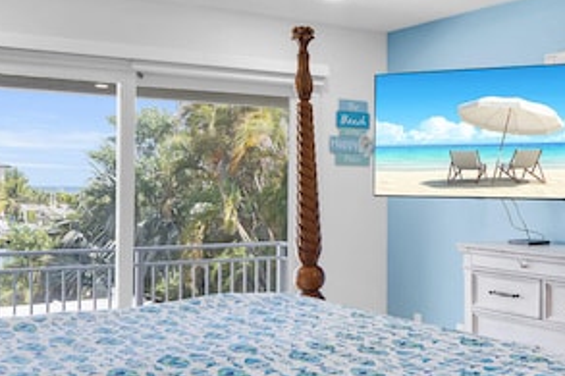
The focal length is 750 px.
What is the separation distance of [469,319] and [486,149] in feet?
3.07

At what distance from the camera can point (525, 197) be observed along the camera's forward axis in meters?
3.92

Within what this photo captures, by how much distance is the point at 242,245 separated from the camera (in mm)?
5091

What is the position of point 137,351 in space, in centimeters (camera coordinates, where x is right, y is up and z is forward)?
(-41, -46, 213)

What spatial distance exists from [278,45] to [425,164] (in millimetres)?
1332

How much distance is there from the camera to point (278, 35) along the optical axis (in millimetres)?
4928

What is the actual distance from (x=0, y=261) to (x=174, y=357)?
9.21 ft

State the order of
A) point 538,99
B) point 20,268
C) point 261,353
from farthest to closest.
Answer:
point 20,268
point 538,99
point 261,353

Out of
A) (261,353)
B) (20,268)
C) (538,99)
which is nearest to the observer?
(261,353)

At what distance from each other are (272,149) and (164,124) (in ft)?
2.66

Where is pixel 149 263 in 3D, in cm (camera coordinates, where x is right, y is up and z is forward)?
(-85, -48, 487)

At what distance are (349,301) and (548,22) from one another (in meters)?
2.28

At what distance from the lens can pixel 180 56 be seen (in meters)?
4.52

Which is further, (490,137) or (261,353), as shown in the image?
(490,137)

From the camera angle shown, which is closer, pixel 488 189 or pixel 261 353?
pixel 261 353

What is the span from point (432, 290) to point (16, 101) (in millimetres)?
2865

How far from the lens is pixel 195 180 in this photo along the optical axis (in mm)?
4865

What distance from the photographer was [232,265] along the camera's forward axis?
16.9ft

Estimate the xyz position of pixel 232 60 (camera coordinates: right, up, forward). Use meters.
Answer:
(-0.31, 0.80, 4.69)

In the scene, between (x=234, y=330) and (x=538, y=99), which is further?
(x=538, y=99)

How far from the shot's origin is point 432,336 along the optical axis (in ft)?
7.49

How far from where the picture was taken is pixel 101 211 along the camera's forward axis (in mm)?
4489

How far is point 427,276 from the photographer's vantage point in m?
5.06
